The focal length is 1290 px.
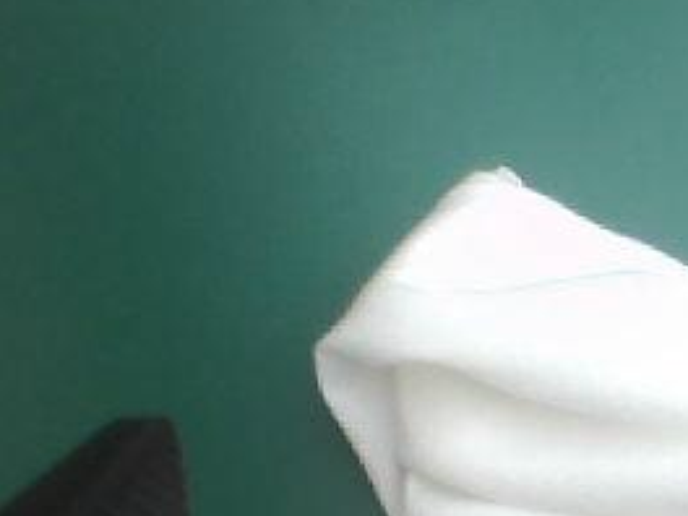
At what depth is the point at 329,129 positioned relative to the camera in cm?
33.5

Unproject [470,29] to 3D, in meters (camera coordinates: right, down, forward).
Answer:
(0.033, -0.060, 0.335)

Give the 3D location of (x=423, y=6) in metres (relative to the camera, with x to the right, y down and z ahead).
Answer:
(0.021, -0.067, 0.340)

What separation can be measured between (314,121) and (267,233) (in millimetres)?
32

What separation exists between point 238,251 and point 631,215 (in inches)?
3.88

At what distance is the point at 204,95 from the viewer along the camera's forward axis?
345mm

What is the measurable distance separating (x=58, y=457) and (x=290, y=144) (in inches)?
3.67

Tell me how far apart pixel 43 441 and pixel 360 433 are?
0.076 metres

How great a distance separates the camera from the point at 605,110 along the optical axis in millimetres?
321

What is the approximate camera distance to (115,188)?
0.341 m

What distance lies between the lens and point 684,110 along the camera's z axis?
0.317 m

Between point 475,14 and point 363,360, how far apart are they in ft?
0.318

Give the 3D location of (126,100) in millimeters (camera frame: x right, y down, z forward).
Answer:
(-56, -42, 349)

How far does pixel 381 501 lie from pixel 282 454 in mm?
26

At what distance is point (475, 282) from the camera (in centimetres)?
31.1

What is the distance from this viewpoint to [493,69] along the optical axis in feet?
1.084

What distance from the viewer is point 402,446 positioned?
30.3 centimetres

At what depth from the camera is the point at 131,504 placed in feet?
0.356
